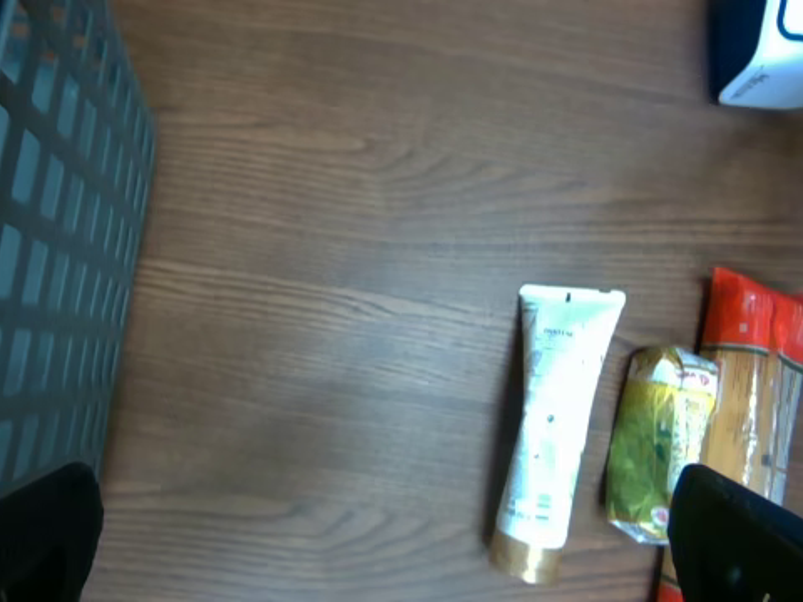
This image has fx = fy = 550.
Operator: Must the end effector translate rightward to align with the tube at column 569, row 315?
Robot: yes
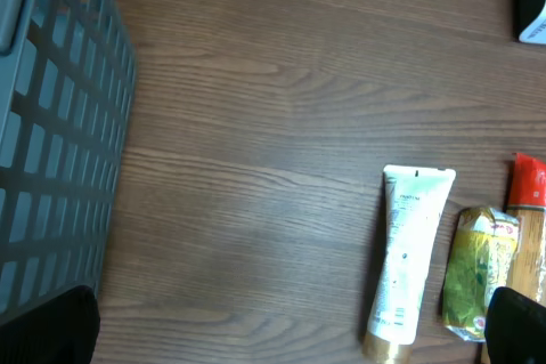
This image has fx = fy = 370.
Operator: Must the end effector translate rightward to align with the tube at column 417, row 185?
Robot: yes
